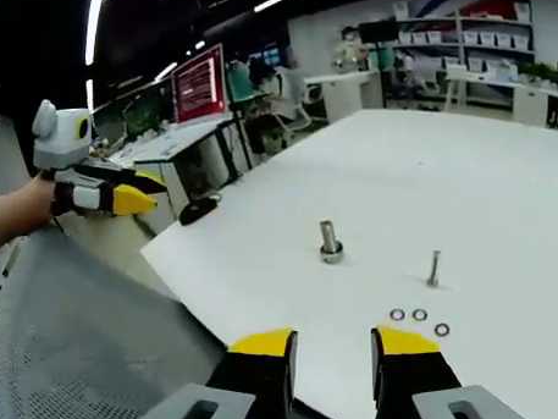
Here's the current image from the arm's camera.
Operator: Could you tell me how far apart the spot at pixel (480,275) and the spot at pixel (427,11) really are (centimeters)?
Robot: 556.2 centimetres.
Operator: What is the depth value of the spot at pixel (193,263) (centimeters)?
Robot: 49.7 centimetres.
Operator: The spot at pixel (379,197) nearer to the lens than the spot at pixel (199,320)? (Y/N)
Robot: N.
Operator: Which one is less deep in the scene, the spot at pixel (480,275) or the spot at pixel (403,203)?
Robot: The spot at pixel (480,275).
